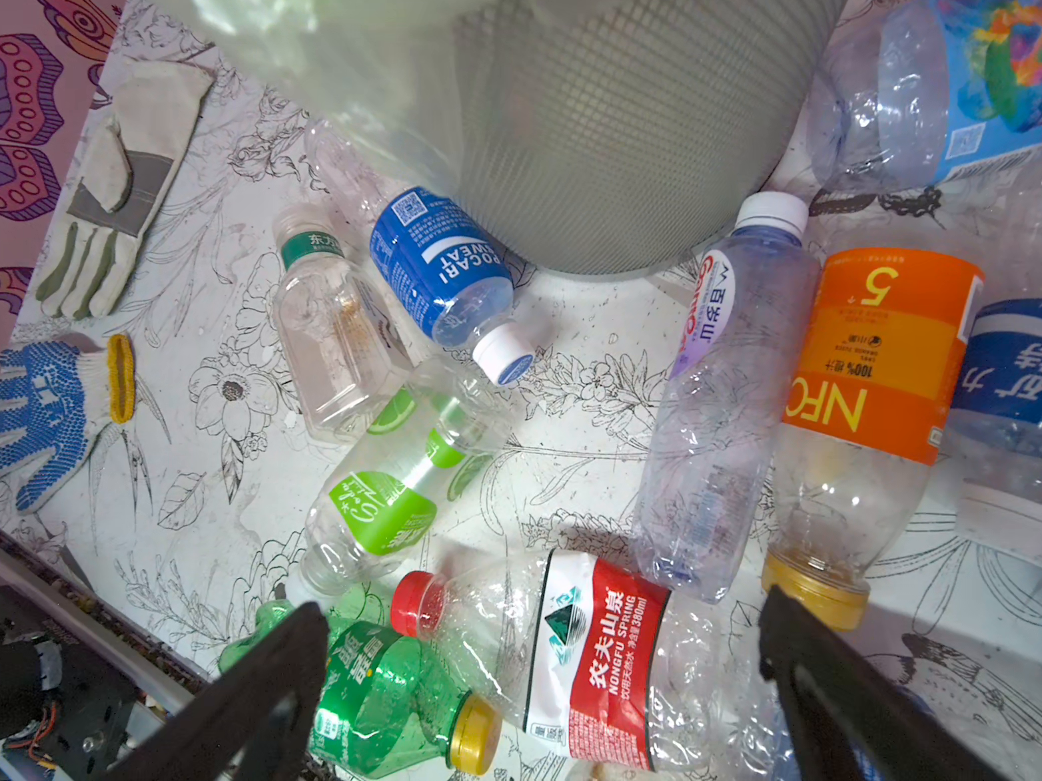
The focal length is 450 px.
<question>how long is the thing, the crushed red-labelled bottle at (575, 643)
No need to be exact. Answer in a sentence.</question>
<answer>That's around 7 inches.</answer>
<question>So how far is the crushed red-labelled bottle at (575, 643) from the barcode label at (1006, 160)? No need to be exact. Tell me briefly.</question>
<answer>~11 inches</answer>
